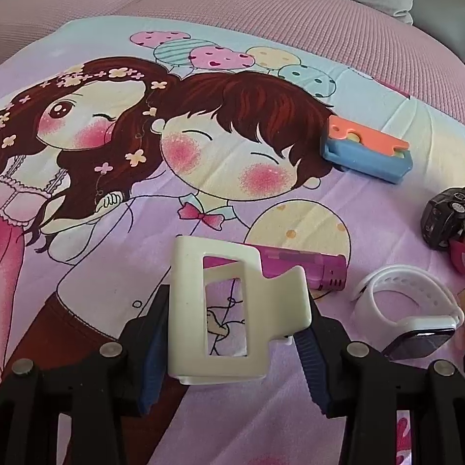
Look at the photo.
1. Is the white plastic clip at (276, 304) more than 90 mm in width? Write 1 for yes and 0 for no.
0
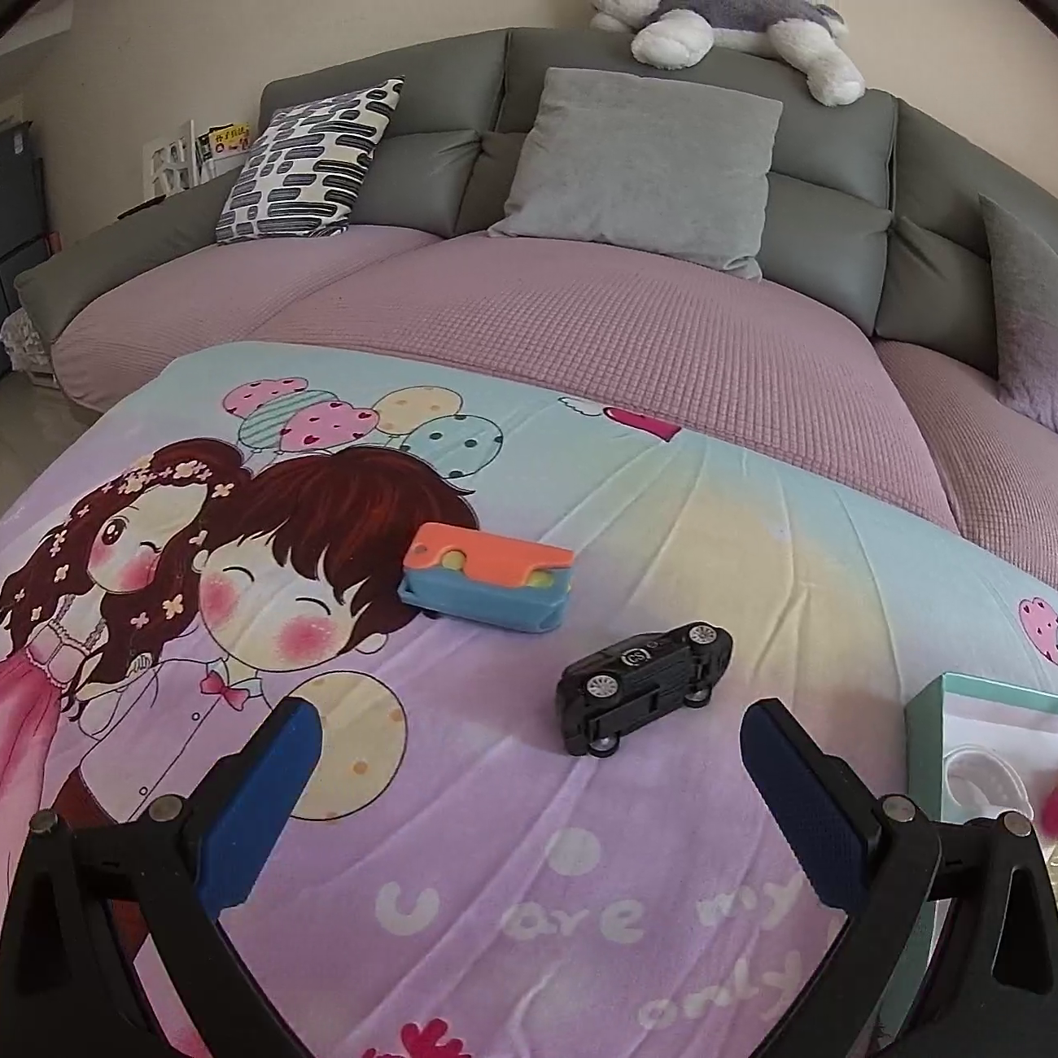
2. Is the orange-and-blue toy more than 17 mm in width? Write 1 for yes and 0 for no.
1
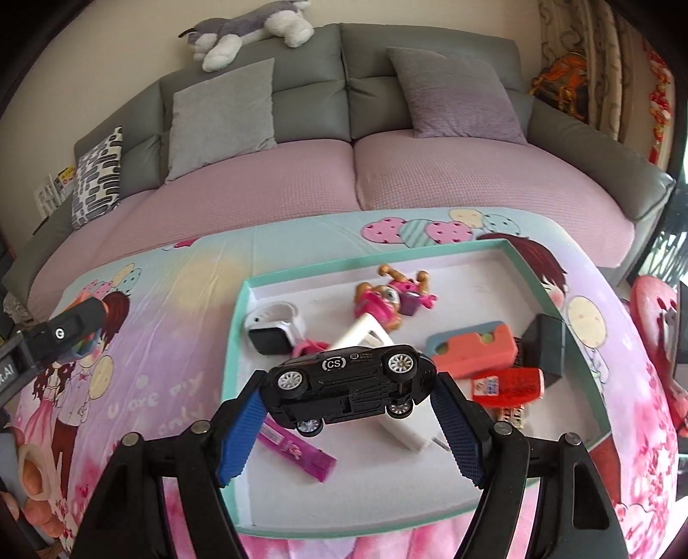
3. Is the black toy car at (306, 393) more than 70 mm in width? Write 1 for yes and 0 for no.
0
